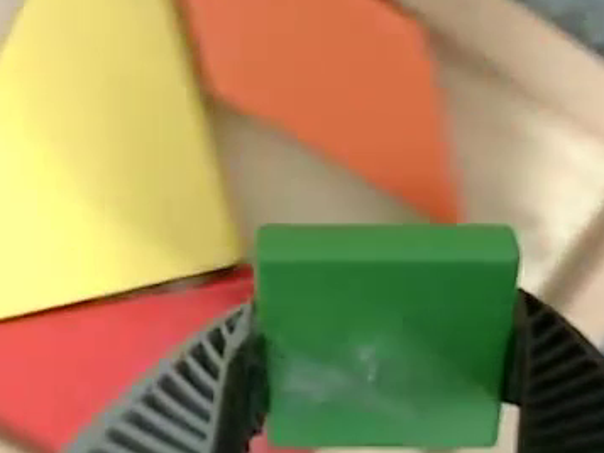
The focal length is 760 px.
Packing a shelf left to right in the order shown in the photo, does the red triangle located at column 39, row 374 go in after or before the green square located at column 384, row 320? -> before
To stack the yellow triangle located at column 80, row 190 on top of the green square located at column 384, row 320, which way across the picture must the yellow triangle located at column 80, row 190 be moved, left or right? -> right
To push the wooden tray located at column 603, row 180 off the farther of the photo's left and right edges, which side of it do I poke, right or left? -> right
